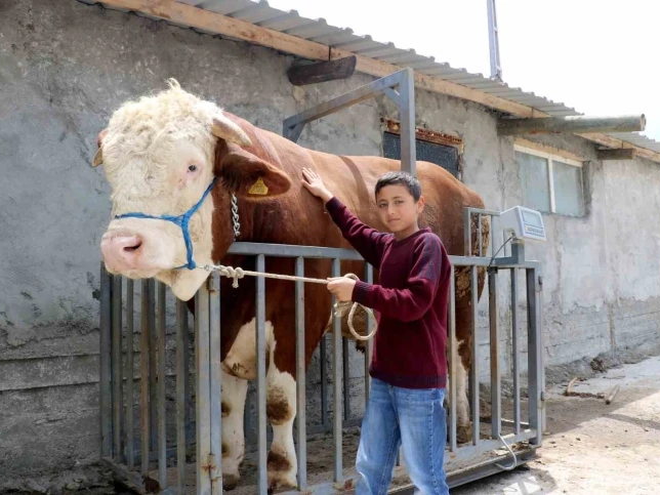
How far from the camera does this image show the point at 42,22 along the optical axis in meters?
3.68

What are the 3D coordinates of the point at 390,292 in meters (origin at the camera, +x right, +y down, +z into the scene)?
(0.23, 0.17, 2.24)

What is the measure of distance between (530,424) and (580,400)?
256 centimetres

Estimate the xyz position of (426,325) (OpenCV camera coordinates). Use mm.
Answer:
(385, 310, 2417)

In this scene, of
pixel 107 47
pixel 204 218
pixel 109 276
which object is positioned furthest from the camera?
pixel 107 47

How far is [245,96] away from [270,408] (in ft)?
8.49

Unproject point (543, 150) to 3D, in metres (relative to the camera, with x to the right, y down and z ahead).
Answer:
(2.75, -1.25, 7.83)

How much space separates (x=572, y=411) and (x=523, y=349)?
161 cm

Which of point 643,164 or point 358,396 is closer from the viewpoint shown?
point 358,396

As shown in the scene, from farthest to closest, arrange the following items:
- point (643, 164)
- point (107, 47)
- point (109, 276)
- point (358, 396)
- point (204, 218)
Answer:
point (643, 164) > point (358, 396) > point (107, 47) > point (109, 276) > point (204, 218)

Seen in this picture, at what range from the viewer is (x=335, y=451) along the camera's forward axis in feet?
9.55

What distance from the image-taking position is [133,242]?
219cm

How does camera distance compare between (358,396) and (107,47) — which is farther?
(358,396)

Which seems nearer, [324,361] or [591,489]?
[591,489]

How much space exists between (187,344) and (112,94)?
1856 millimetres

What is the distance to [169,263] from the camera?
2.34 meters

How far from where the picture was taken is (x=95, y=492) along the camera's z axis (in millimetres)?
3373

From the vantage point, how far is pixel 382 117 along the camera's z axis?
564 centimetres

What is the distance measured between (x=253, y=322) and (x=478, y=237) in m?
2.26

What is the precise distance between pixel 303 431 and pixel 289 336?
0.47 metres

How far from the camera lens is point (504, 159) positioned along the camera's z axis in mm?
7021

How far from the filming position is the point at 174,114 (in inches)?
97.4

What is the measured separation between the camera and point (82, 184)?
3759 millimetres
